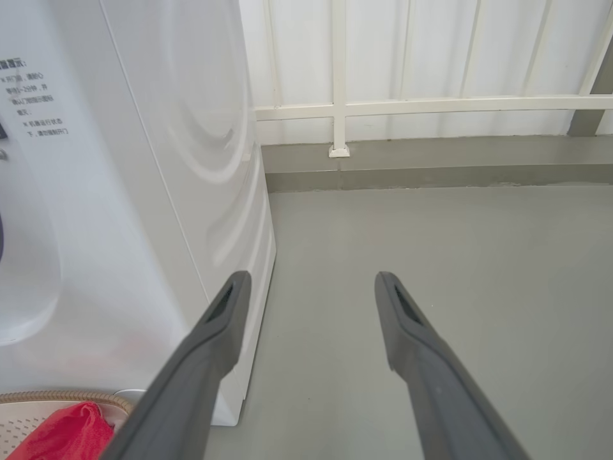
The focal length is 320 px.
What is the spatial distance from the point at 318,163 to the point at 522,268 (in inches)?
24.59

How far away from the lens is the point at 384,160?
1.039 metres

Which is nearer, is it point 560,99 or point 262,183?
point 262,183

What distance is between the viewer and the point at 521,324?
57.3 cm

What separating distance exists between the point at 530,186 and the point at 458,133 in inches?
12.66

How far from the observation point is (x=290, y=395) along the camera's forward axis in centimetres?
50.5

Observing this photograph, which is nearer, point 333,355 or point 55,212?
point 55,212

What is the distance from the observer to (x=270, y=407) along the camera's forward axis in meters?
0.491

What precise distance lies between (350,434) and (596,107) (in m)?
1.196

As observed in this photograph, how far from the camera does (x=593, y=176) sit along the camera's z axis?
940 millimetres

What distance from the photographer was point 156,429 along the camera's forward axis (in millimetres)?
55

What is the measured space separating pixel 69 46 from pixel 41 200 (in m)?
0.137

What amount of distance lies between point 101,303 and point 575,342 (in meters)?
0.709

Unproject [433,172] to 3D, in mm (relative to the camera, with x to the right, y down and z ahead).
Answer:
(391, -176, 975)

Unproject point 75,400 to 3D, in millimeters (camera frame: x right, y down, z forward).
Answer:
(-297, 219, 387)

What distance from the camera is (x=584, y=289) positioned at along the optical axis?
0.623 metres

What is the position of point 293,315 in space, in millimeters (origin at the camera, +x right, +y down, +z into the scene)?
(-28, 173, 631)

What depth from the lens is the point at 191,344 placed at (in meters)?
0.072

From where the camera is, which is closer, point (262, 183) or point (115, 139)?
point (115, 139)

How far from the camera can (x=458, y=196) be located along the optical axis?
93.8 cm

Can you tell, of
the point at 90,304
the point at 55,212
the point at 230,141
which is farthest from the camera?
the point at 230,141

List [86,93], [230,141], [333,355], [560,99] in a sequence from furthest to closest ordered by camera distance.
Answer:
[560,99] → [333,355] → [230,141] → [86,93]

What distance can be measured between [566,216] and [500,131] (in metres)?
0.456
